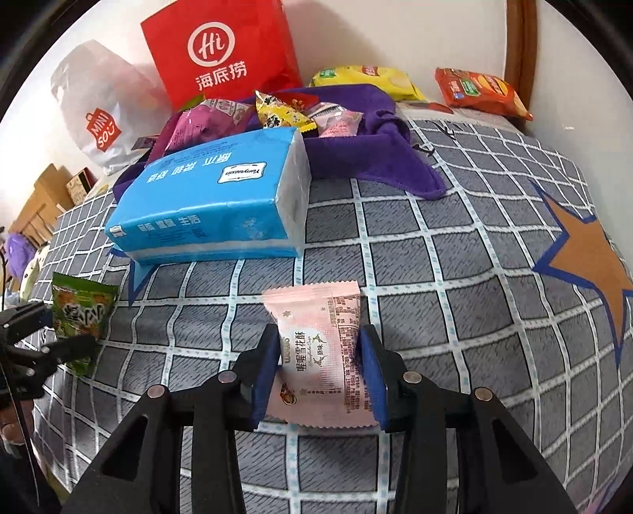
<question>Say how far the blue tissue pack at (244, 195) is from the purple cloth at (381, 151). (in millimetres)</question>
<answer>114 millimetres</answer>
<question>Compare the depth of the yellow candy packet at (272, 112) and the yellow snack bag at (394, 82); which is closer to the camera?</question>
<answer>the yellow candy packet</answer>
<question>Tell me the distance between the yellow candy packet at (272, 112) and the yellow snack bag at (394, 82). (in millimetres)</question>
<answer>231 millimetres</answer>
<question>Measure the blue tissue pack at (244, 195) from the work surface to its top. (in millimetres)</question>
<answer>61 millimetres</answer>
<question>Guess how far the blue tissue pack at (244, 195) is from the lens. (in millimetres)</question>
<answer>115 millimetres</answer>
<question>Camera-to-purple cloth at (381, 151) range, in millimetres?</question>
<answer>169 millimetres</answer>
